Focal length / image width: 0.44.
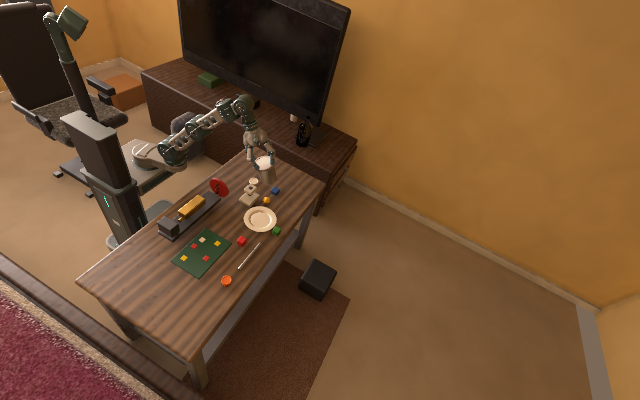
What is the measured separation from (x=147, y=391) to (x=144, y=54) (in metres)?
3.606

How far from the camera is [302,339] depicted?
6.610 ft

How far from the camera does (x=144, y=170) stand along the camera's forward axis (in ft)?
5.124

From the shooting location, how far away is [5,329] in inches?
43.15

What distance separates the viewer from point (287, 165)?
6.545 ft

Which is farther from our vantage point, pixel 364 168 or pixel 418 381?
pixel 364 168

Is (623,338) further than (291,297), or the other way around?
(623,338)

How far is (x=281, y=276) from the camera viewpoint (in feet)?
7.498

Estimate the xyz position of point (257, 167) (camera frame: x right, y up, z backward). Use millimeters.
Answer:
(-277, 144, -1295)

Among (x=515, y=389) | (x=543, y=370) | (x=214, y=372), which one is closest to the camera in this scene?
(x=214, y=372)

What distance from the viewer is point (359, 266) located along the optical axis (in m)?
2.522

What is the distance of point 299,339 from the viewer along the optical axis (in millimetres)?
2010

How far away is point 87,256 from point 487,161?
3115mm

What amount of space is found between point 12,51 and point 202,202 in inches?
65.71

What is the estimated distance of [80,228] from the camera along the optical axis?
2174 millimetres

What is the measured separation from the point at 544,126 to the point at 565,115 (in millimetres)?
128

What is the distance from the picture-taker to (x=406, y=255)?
2.721m

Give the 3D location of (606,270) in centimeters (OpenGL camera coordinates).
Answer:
(245.6, -60.4, -250.2)

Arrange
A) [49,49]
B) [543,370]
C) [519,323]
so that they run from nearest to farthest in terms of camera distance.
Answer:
1. [49,49]
2. [543,370]
3. [519,323]

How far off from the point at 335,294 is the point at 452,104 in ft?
5.689

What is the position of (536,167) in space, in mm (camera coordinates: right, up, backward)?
(1676, 252, -2259)

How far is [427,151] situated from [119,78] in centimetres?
325.5

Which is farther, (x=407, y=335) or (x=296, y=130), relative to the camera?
(x=296, y=130)
